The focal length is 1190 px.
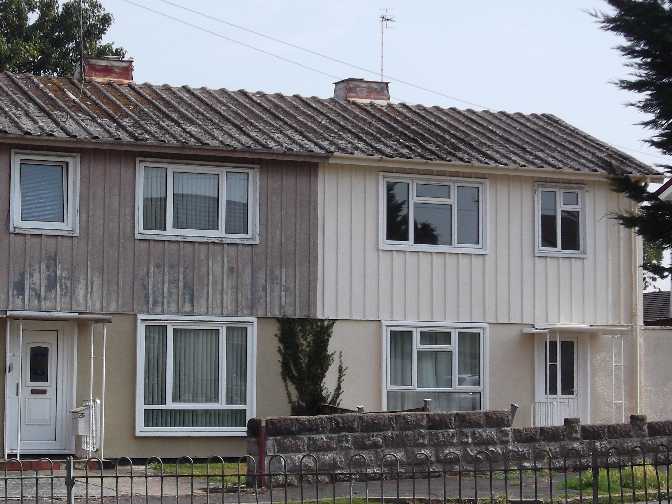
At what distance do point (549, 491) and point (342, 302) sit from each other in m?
8.18

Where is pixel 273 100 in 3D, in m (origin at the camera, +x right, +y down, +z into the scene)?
(-1.22, -2.94, 23.23)

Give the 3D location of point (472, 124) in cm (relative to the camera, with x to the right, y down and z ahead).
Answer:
(271, -255, 2407)

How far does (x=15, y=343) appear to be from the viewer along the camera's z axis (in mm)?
18365

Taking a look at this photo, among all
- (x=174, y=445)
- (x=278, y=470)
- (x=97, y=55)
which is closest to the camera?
(x=278, y=470)

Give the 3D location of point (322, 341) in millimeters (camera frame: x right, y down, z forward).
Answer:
(-237, 1518, 20245)

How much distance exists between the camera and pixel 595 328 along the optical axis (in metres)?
22.3

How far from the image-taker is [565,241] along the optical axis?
2259cm

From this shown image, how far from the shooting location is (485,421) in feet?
56.6

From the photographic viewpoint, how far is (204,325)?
19.7m

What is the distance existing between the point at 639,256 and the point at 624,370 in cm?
227

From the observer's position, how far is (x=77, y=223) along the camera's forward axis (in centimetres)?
1881

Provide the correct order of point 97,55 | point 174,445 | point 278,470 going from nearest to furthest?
point 278,470, point 174,445, point 97,55

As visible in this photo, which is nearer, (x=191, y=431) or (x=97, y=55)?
(x=191, y=431)

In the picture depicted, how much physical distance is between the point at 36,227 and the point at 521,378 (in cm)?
917

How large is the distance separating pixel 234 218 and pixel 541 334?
249 inches

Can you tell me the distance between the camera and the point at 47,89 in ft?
68.5

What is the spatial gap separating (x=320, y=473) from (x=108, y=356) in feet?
19.5

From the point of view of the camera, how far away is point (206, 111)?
69.9 feet

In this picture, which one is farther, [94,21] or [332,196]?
[94,21]

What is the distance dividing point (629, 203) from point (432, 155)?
12.6 ft

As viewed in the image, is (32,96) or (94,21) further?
(94,21)

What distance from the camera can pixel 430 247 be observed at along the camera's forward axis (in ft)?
70.1
